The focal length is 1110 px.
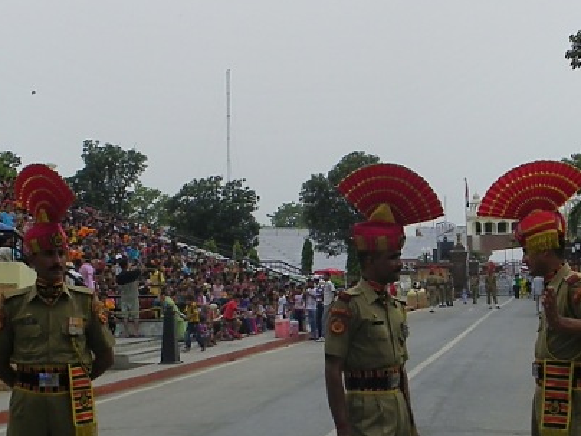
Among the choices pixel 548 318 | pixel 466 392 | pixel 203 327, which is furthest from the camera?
pixel 203 327

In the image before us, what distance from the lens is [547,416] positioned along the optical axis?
515 centimetres

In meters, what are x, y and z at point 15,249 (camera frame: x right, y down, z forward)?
(-4.43, 0.51, 18.02)

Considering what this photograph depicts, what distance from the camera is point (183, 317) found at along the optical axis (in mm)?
26331

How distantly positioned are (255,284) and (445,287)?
98.8 ft

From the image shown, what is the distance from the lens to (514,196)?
5.75m

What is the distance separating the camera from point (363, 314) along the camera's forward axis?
5346 mm

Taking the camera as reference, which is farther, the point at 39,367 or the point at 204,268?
the point at 204,268

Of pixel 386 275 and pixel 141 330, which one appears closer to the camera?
pixel 386 275

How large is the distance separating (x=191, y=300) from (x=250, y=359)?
143 inches

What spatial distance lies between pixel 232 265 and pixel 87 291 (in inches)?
1445

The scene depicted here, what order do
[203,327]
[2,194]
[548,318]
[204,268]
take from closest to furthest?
[548,318]
[203,327]
[2,194]
[204,268]

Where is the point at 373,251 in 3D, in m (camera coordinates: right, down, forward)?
(0.40, 0.16, 5.38)

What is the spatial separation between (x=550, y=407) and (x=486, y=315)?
4438 centimetres

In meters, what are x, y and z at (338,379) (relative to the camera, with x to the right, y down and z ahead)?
(0.23, 0.76, 5.19)

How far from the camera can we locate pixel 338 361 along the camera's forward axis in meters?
5.24

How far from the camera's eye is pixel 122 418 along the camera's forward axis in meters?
14.2

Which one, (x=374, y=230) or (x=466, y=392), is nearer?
(x=374, y=230)

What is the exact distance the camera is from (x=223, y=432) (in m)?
12.5

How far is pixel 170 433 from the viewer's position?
12519mm

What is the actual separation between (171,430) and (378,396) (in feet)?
25.8

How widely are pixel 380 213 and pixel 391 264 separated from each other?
293mm

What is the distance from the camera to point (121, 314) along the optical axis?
84.5 feet
